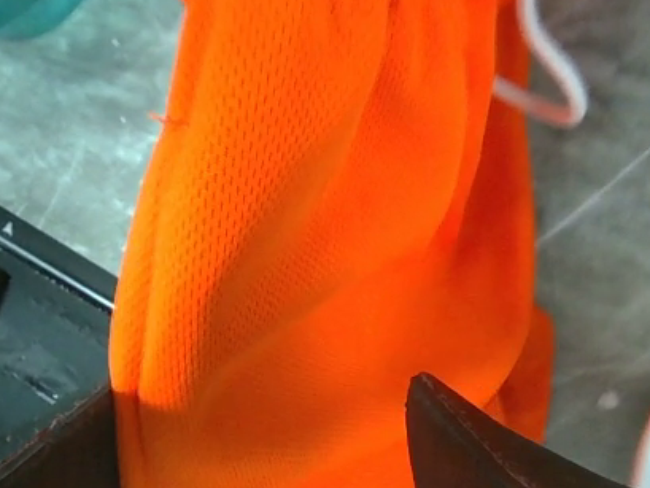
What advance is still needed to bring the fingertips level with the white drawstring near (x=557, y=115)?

Around 18.2 cm to go.

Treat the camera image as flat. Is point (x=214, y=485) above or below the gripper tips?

In the camera image, point (x=214, y=485) is below the gripper tips.

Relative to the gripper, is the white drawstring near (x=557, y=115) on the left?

nope

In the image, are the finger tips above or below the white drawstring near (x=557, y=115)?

In the image, the finger tips are below the white drawstring near (x=557, y=115).

